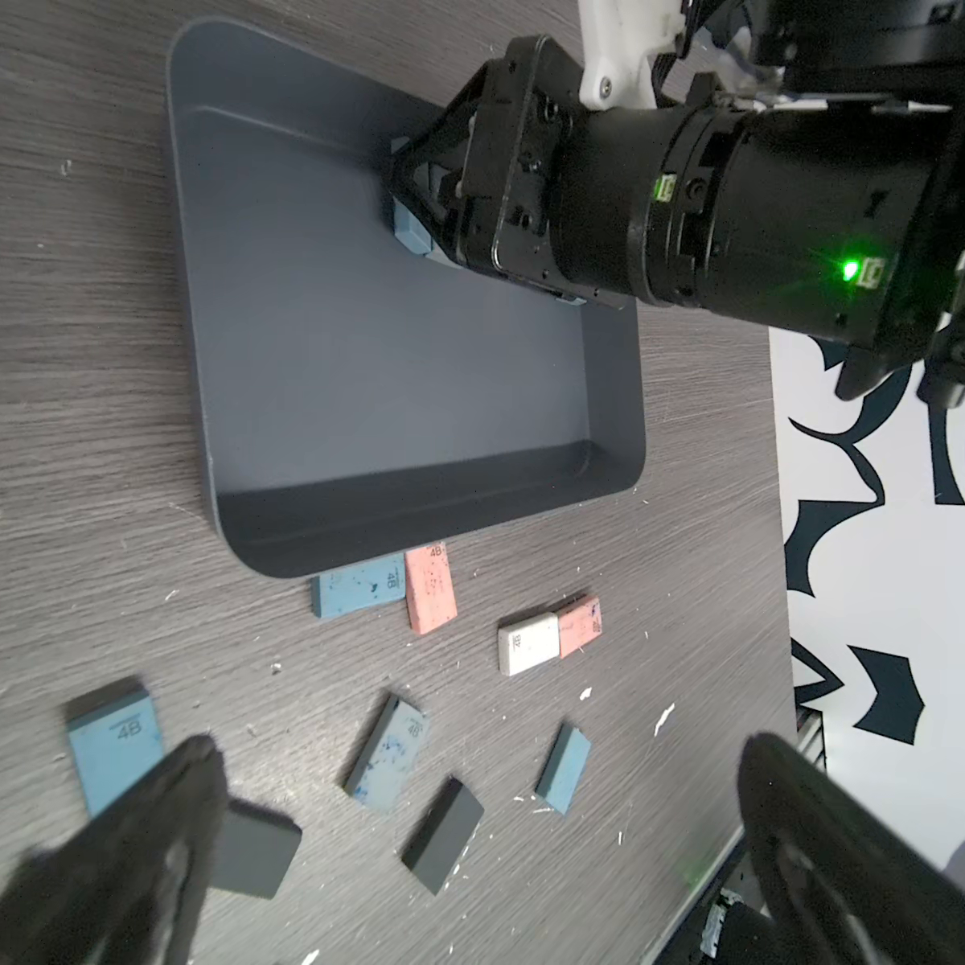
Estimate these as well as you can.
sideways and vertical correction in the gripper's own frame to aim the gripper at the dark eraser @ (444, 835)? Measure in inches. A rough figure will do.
To line the gripper up with the dark eraser @ (444, 835) in its own frame, it should move 1 in to the left and 8 in down.

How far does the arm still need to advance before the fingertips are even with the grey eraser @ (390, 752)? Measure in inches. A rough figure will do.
Roughly 4 in ahead of the tips.

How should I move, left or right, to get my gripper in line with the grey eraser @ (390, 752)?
Pretty sure it's left.

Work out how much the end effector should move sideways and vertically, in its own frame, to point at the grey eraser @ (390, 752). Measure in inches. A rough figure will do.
The in-plane displacement from the gripper axis to the grey eraser @ (390, 752) amounts to 2 in to the left and 6 in down.

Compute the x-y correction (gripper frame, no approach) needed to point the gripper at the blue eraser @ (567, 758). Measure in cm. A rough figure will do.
The alignment correction needed for the blue eraser @ (567, 758) in the end effector's frame is 6 cm to the right and 23 cm down.

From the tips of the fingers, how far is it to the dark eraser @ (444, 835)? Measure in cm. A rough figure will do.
Looks like 23 cm.

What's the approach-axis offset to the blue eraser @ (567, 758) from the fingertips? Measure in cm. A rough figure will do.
About 17 cm, forward only.

